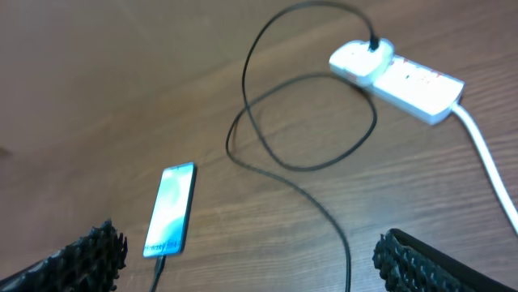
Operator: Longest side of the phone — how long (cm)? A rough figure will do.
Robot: around 16 cm
